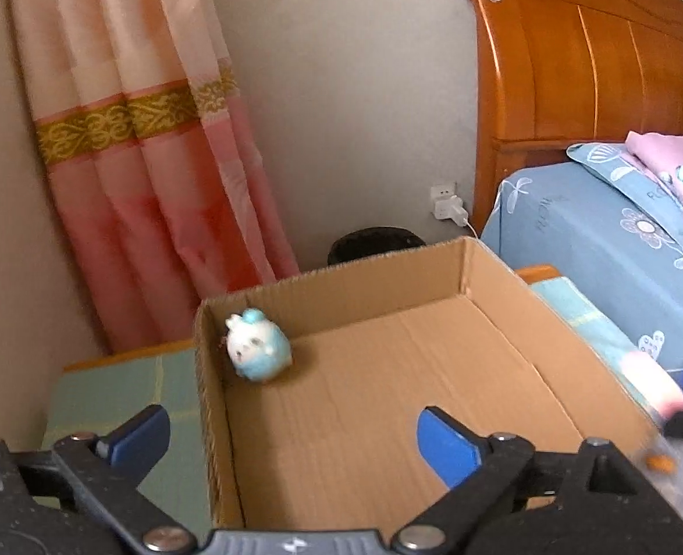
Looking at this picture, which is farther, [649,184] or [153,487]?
[649,184]

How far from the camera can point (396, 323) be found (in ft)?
1.292

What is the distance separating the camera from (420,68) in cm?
101.3

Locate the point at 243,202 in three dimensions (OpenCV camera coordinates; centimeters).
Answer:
(-15.5, -12.1, 67.8)

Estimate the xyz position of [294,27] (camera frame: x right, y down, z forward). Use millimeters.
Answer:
(-92, -578, 875)

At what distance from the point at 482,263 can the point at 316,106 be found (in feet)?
2.462

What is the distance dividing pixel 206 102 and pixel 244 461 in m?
0.496

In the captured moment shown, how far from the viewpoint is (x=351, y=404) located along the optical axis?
31.7 cm

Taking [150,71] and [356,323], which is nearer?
[356,323]

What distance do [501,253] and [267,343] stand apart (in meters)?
0.895

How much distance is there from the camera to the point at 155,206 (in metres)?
0.576

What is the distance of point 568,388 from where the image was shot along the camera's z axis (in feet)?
0.932

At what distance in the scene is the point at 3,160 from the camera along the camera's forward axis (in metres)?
0.380

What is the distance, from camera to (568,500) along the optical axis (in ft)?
0.211

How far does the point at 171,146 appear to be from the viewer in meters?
0.548

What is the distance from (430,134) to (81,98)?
889mm

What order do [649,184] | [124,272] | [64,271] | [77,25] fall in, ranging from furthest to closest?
[649,184], [124,272], [64,271], [77,25]

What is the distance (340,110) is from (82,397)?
884 mm

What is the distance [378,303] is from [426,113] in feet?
2.797

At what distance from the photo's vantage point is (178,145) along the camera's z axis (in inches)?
21.77

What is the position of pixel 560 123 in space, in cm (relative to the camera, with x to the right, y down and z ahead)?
(58.8, -41.3, 99.7)

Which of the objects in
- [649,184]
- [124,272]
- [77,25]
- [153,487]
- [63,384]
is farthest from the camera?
[649,184]

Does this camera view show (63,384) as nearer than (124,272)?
Yes
